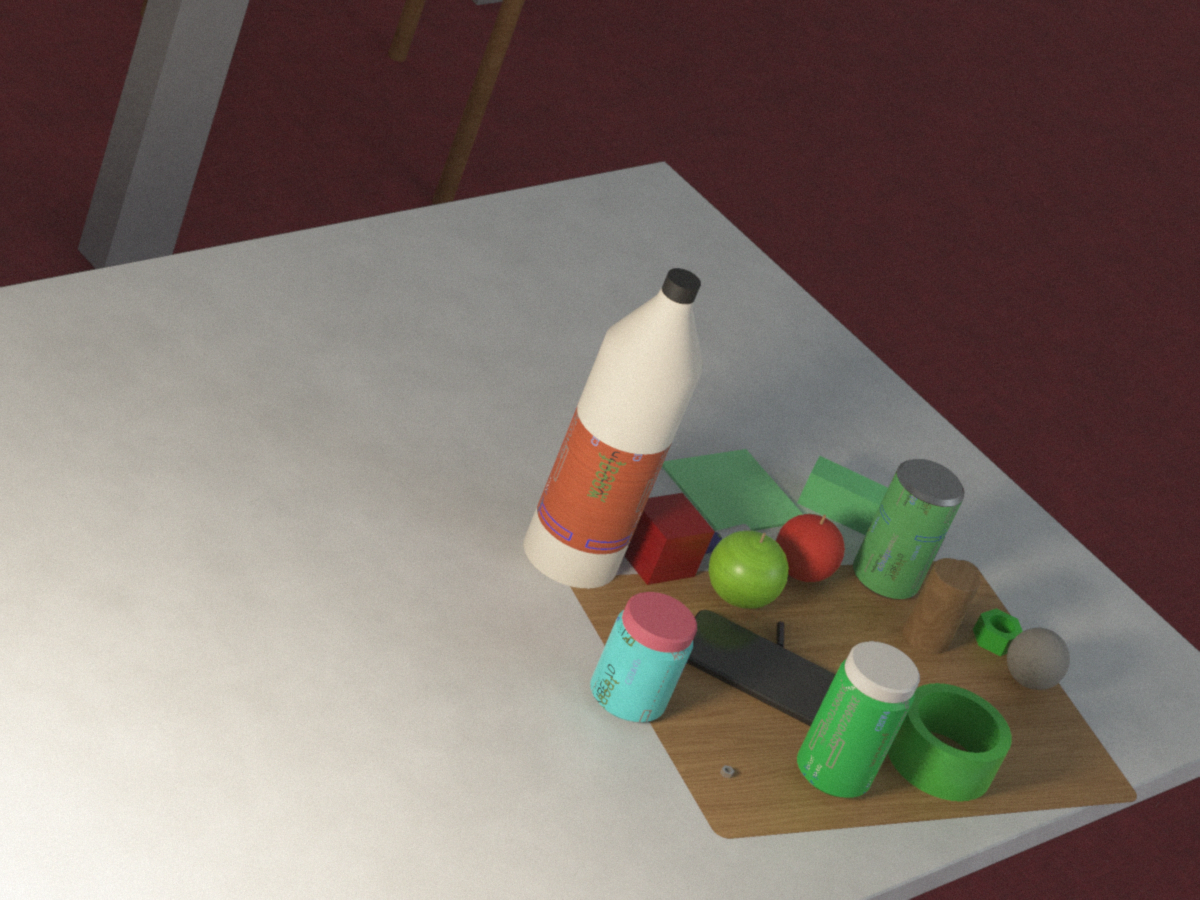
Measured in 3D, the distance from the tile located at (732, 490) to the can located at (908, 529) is 0.19 m.
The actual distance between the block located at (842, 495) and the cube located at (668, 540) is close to 0.25 m.
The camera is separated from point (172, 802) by 2.60 m.
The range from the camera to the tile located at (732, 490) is 3.16 m.
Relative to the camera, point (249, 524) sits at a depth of 2.90 m.
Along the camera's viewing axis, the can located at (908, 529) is 3.06 m out.
